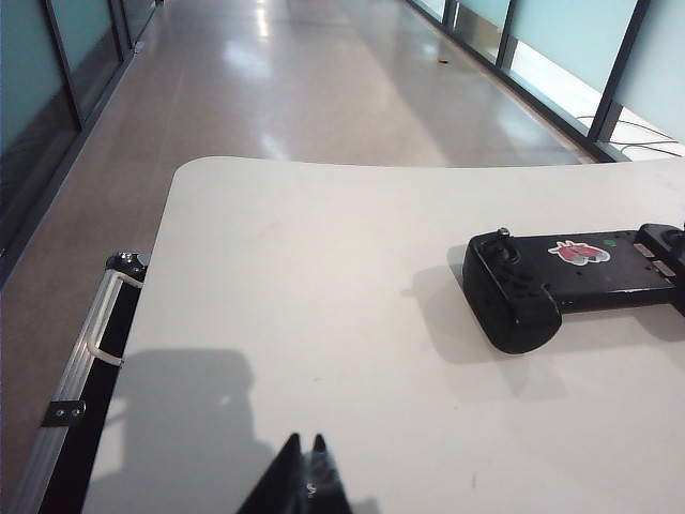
Need to know the nearer one: the spot at pixel (236, 65) or the spot at pixel (248, 139).
Answer: It looks like the spot at pixel (248, 139) is nearer.
The spot at pixel (135, 84) vs the spot at pixel (506, 187): is the first one farther from the camera?
Answer: yes
Estimate the camera's range to the spot at pixel (80, 185). Use m.
Answer: It's roughly 1.85 meters from the lens.
is the camera less than 0.18 meters away from the spot at pixel (620, 362)
Answer: no
Is the spot at pixel (582, 47) at less than 1.1 meters from the camera?
Answer: no
